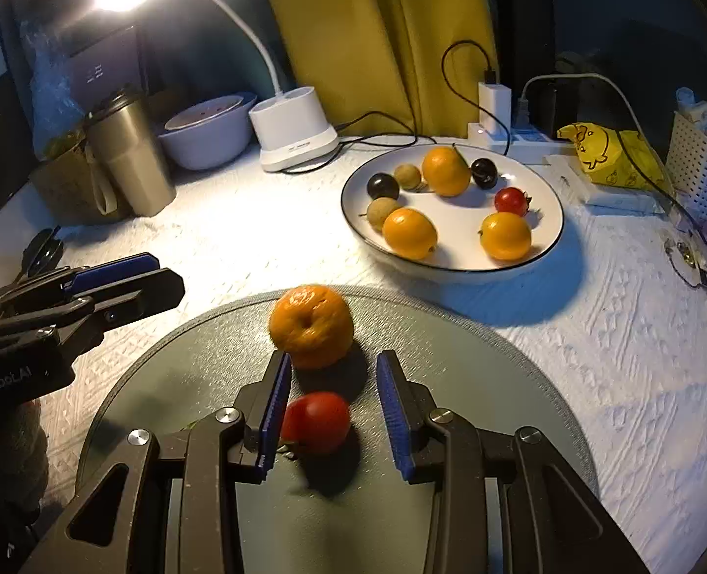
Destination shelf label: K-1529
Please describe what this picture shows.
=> A robotic gripper is positioned over a round mat holding an orange citrus fruit and a red tomato-like fruit, with a plate of assorted small fruits, a lamp and other household items on the table behind.
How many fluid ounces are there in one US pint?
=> 16 US fluid ounces
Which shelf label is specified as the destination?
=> K-1529
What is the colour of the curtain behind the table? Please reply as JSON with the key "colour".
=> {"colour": "yellow"}
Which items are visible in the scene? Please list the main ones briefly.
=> Gripper, round mat, fruits, plate, lamp, bowl, metallic mug, curtain, cables
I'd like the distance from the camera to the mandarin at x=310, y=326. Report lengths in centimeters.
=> 14.3 centimeters, roughly.
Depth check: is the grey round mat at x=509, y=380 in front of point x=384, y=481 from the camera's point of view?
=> No
